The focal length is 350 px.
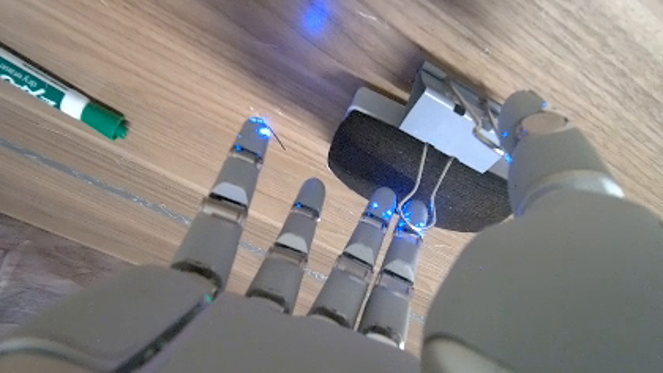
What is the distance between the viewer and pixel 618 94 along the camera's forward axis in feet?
0.523

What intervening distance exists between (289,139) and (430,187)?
4.10 inches

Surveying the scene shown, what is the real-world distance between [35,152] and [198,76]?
25.5cm

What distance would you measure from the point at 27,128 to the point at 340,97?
12.09 inches

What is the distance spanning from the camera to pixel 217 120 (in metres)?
0.257

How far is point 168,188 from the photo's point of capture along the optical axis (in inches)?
13.93

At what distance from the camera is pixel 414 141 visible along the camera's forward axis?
0.184 metres

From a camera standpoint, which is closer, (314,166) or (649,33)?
(649,33)

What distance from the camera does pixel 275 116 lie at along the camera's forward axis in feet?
0.776

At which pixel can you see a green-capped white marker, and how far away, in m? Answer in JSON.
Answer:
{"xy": [16, 71], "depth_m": 0.257}

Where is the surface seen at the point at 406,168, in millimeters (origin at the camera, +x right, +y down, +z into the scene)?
(41, -8, 191)

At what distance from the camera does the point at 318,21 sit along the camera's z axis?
180 millimetres

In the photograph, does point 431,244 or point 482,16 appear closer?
point 482,16

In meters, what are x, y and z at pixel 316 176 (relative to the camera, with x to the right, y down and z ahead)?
(-0.011, -0.006, 0.271)

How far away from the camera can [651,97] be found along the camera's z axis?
0.511 ft

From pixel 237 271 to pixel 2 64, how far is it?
30.6cm

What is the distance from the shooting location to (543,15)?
0.482 feet

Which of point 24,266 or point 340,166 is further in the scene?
point 24,266
